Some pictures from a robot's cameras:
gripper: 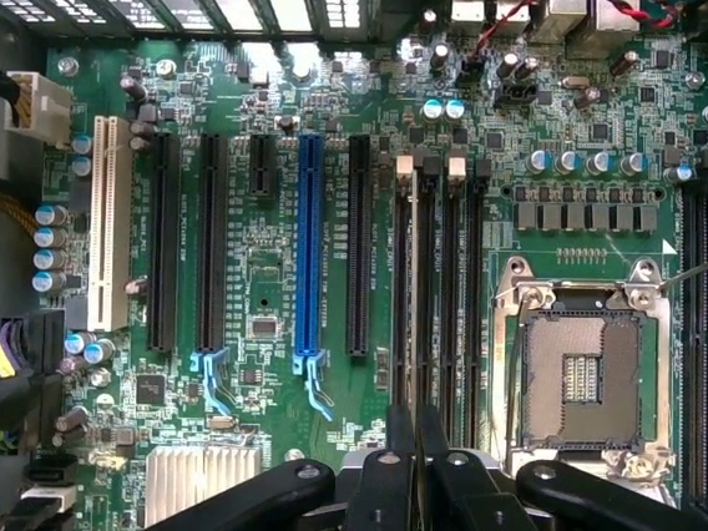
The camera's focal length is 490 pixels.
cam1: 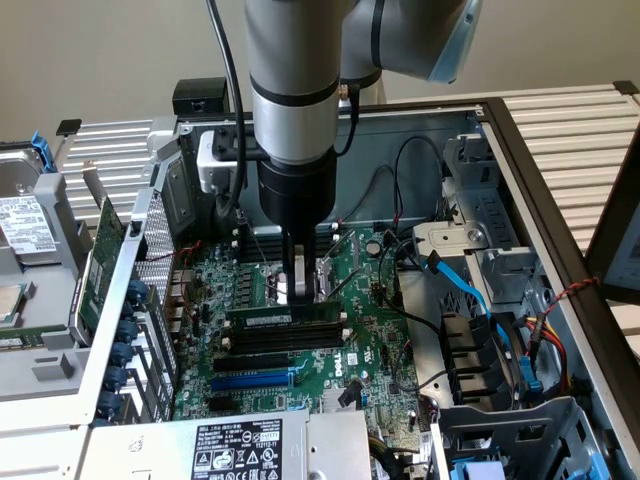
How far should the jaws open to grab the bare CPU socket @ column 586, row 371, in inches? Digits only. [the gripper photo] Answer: 1.9
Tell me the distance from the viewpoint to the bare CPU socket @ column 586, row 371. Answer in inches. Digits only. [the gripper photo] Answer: 8.2
